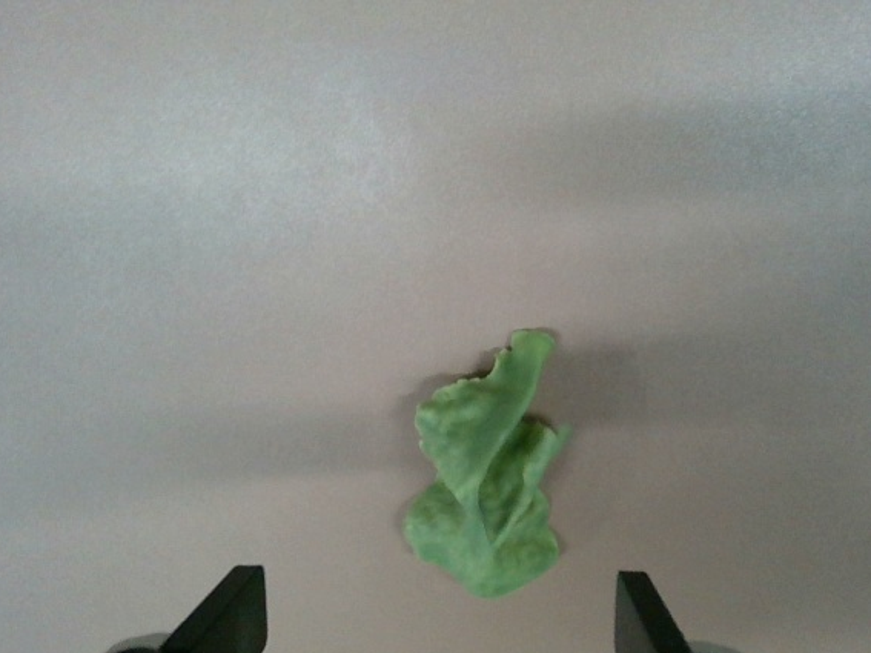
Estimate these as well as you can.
**Question:** Must the end effector translate rightward to align with the green lettuce at (480,521)? Return a boolean.
**Answer:** true

**Question:** What advance is still needed to bring the fingertips level with the green lettuce at (480,521)? No need to be exact.
**Answer:** 3 inches

